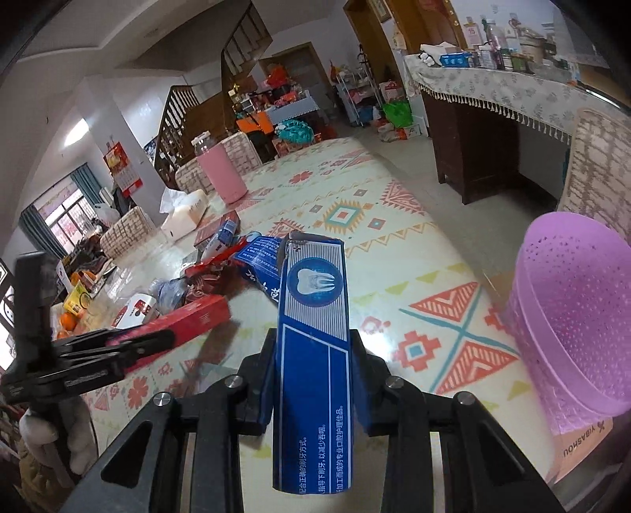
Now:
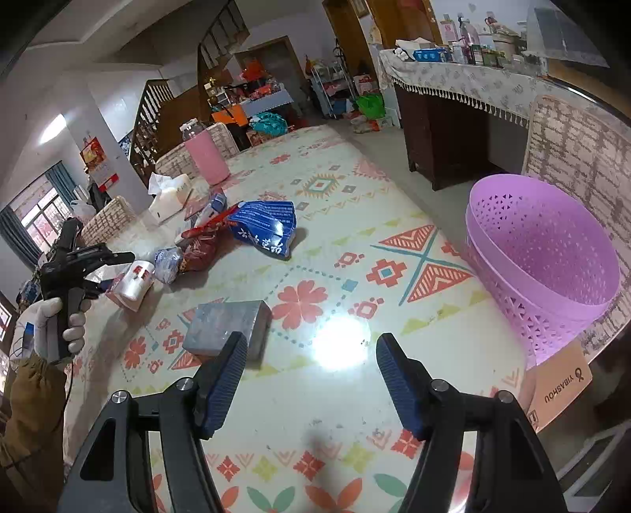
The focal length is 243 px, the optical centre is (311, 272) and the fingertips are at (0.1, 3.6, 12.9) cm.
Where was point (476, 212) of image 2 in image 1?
[525, 261]
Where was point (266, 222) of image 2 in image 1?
[275, 266]
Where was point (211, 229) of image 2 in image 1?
[215, 268]
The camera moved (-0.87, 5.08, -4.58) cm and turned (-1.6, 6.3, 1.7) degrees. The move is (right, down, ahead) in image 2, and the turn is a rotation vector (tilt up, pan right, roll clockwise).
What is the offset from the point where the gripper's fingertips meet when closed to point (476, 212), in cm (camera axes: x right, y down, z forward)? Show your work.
Match in image 1: (525, 261)
Lens distortion: too large to triangulate
Depth ≈ 23.3 cm
Right of the camera ≈ 19.6 cm
Down from the camera ≈ -7.1 cm
From the fingertips = (right, down, depth) − fingertips = (19.6, -7.1, 23.3) − (0.1, 3.6, 12.9) = (19.5, -10.7, 10.4) cm
Would closing now pinch that exact spot? no
